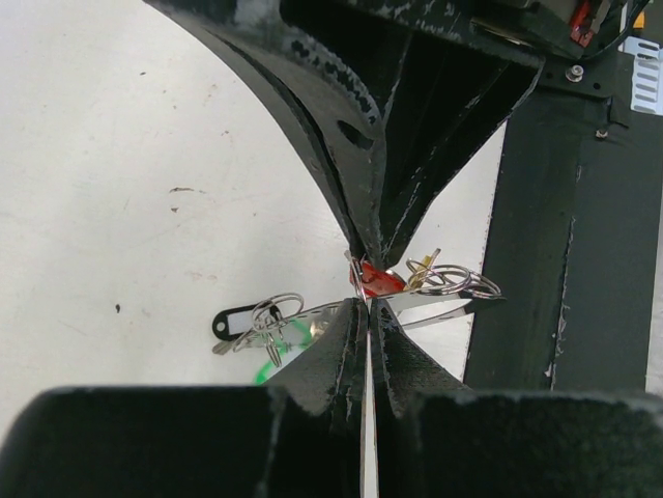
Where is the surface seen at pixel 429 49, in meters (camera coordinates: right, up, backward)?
(0.023, 0.046, -0.101)

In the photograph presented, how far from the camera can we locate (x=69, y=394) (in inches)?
1.44

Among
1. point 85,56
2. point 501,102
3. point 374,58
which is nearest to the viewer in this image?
point 374,58

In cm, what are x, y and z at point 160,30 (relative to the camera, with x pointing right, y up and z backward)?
(-14.0, 17.9, -38.4)

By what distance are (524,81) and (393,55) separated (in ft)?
0.175

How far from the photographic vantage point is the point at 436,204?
0.336m

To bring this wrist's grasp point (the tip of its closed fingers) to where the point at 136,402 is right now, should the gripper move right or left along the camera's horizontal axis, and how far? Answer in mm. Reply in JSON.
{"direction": "left", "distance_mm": 28}

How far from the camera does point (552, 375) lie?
30.1 centimetres

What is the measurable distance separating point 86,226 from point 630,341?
0.406 m

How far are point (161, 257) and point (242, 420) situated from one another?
326 mm

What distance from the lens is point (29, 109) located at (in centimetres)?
37.3

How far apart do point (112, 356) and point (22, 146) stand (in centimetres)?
17.9

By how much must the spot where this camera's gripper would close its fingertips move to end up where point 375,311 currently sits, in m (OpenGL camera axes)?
(0.000, 0.002, 0.022)

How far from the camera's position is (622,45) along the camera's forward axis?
0.362m

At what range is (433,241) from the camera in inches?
12.99

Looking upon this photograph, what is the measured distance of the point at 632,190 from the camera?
33.0 centimetres

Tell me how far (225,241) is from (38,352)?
0.481ft

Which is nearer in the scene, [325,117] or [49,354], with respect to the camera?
[325,117]

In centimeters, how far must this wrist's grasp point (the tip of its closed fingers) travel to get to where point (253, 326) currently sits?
18.7

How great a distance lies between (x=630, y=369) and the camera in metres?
0.298

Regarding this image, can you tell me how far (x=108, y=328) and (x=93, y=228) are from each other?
0.075 m

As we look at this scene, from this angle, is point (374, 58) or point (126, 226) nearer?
point (374, 58)

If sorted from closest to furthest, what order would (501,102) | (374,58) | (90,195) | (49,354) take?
(374,58) → (501,102) → (49,354) → (90,195)

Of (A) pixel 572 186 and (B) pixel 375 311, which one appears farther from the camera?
(A) pixel 572 186

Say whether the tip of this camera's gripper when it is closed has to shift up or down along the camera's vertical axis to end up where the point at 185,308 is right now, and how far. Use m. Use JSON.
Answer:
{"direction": "down", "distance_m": 0.022}

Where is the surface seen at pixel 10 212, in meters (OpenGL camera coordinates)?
(-0.236, 0.027, -0.353)

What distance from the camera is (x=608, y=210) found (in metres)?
0.327
